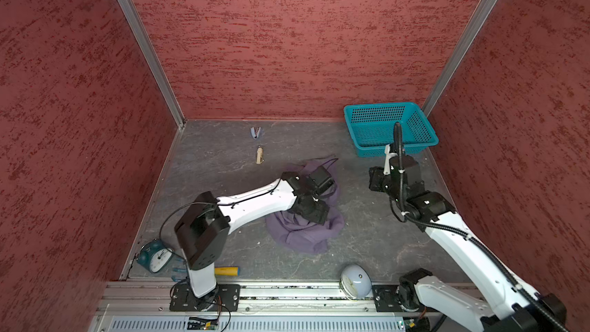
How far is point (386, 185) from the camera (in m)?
0.67
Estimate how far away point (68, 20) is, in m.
0.63
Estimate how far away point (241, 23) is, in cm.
89.5
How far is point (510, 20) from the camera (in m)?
0.77
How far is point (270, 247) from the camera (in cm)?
85.6
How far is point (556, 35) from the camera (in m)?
0.64
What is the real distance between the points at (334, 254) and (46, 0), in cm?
103.6
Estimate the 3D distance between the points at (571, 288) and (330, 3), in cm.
100.7
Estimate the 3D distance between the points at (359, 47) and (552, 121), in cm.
60.8
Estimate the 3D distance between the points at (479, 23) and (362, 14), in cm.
42.1
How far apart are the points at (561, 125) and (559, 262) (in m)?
0.34
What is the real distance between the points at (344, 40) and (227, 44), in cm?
44.6
